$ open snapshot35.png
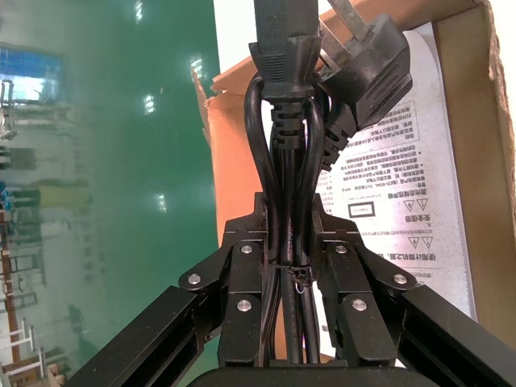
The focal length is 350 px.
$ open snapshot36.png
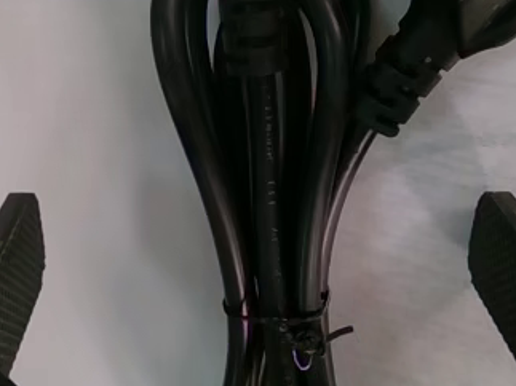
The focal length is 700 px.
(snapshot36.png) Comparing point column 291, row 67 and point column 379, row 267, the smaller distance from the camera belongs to point column 291, row 67.
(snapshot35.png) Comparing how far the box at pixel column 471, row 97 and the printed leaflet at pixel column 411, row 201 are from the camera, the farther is the printed leaflet.
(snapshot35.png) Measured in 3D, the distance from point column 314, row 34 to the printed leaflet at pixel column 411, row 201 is 130 mm.
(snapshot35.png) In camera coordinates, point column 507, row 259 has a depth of 172 mm.
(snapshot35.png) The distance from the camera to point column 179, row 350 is 94 mm.
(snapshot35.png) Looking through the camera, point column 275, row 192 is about 139 mm away.
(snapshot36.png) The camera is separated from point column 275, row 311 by 150 mm.
